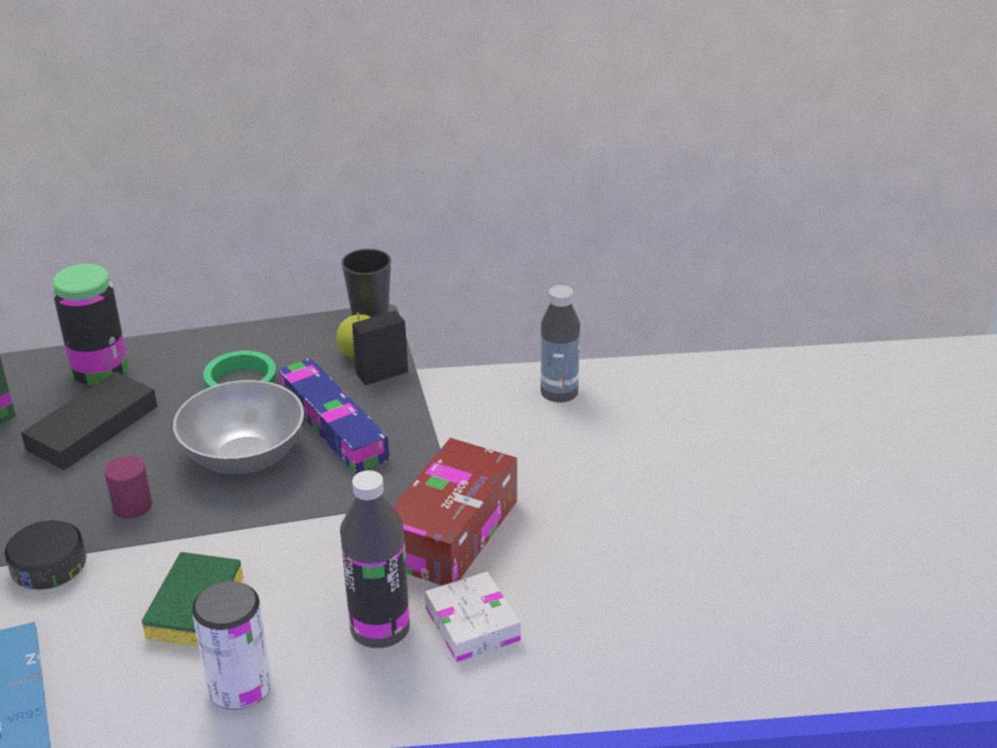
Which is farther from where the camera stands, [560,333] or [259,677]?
[560,333]

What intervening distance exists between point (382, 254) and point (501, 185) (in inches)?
11.41

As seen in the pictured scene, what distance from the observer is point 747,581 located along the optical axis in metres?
1.59

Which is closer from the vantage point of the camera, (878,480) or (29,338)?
(878,480)

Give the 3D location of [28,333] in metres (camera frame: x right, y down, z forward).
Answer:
(-0.745, -0.064, 2.259)

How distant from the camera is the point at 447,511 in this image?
1.59 metres

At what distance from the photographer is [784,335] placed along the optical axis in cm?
239.1

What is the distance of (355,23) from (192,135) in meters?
0.30

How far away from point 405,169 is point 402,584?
2.794 feet

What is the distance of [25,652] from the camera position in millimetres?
1502

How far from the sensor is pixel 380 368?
189.5 cm

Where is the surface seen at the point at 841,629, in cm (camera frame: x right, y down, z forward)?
(36.8, 27.4, 152.7)

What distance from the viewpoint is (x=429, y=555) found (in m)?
1.57

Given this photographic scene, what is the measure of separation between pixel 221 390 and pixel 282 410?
3.26 inches

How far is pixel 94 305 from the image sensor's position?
1.83 m

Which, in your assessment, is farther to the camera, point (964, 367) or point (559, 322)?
point (964, 367)

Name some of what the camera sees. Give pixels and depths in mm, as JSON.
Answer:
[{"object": "cylinder", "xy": [128, 487], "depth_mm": 1657}, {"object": "box", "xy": [472, 617], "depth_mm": 1510}]

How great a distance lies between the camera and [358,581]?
1.46m
